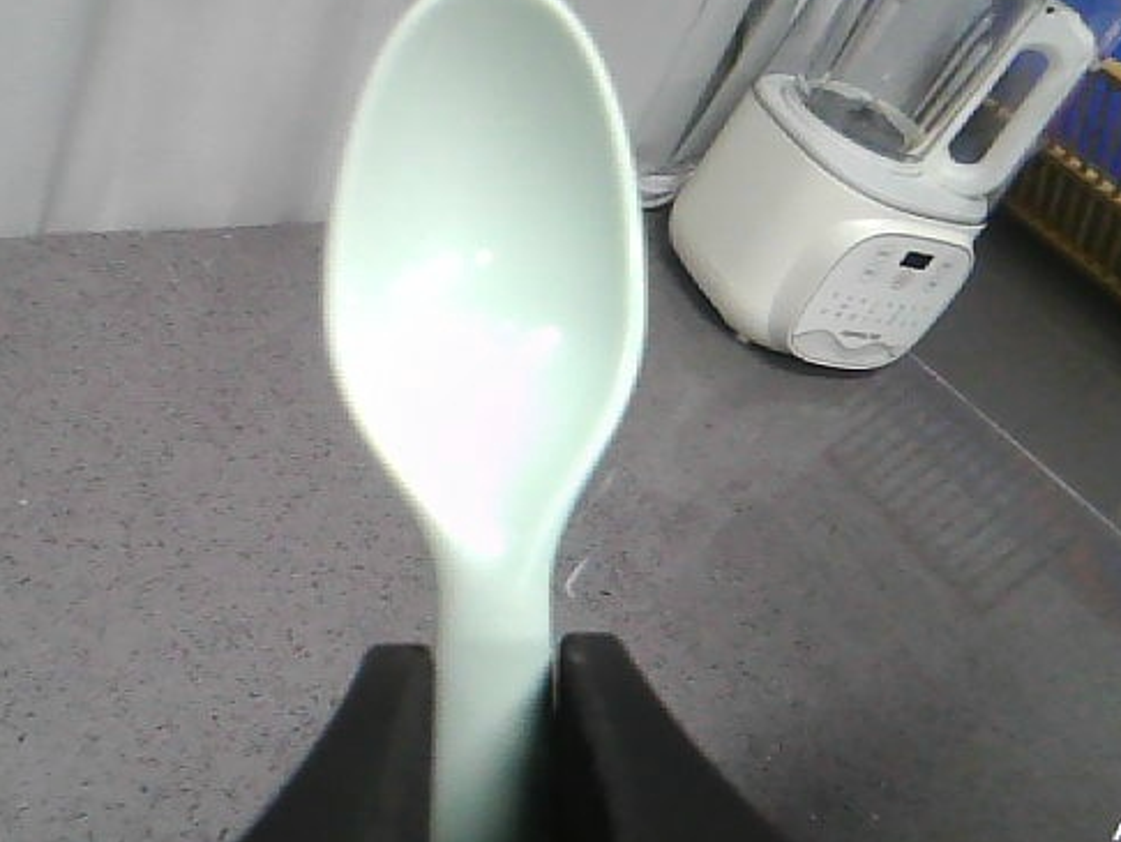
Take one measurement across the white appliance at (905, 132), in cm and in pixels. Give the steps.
Real size: about 20.8 cm
Edge pixels: (781, 50), (998, 194)
Size in pixels = sqrt((998 - 781)^2 + (194 - 50)^2) = 260 px
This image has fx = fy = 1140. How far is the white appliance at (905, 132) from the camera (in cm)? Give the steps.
Depth = focal length * real size / size in pixels = 1140 * 20.8 / 260 = 91.2 cm
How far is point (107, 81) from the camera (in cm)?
67.8
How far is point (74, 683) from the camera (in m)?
0.50
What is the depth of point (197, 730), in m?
0.51
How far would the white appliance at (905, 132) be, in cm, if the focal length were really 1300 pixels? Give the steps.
Depth = focal length * real size / size in pixels = 1300 * 20.8 / 260 = 104.0 cm
